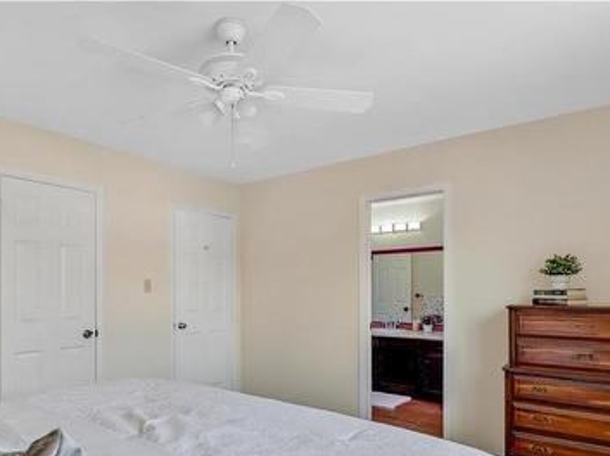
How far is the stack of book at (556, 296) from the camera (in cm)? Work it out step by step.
Edge pixels: (531, 297), (587, 296)
Physical size: about 32.6 cm
Size in pixels = sqrt((587 - 531)^2 + (297 - 296)^2) = 56 px
Focal length: about 440 px
Distance from the camera = focal length * physical size / size in pixels = 440 * 32.6 / 56 = 256.1 cm
